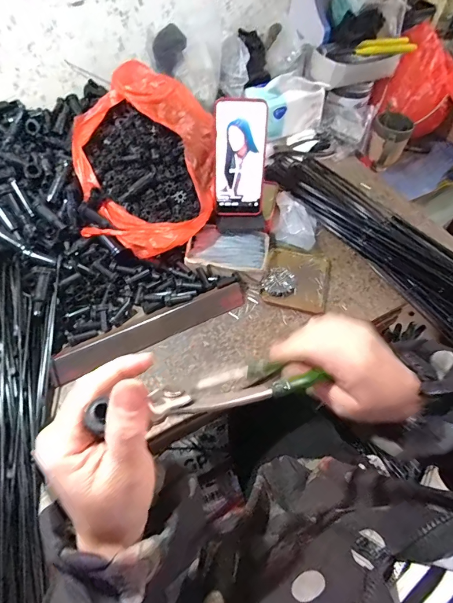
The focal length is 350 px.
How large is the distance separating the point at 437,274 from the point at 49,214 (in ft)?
1.94

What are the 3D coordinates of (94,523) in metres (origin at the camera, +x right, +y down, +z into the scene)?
(-0.073, 0.123, 0.193)

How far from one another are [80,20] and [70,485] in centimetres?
76.0

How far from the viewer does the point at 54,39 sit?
2.042 ft

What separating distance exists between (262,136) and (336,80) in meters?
0.36

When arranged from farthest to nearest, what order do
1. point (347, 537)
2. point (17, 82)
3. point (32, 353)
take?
1. point (17, 82)
2. point (32, 353)
3. point (347, 537)

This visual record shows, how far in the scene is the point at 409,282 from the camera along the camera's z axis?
562 mm

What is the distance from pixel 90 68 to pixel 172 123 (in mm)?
304

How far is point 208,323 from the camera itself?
526mm

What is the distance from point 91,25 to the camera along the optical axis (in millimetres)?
635

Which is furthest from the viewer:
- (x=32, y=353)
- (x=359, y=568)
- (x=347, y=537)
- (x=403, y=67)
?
(x=403, y=67)

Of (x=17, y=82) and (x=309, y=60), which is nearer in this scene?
(x=17, y=82)

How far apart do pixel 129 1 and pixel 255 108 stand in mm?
379

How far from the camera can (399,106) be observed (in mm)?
835

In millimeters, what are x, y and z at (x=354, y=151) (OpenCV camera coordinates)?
(289, -338, 788)

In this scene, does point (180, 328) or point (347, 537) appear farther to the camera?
point (180, 328)

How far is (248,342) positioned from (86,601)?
0.35 metres

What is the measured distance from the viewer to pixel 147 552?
0.19 metres

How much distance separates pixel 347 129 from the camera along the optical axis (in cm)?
76.9

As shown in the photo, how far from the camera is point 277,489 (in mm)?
459

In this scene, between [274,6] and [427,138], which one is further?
[427,138]

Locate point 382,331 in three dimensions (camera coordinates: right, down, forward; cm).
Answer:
(26.2, 5.1, 58.5)

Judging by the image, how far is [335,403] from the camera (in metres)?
0.28
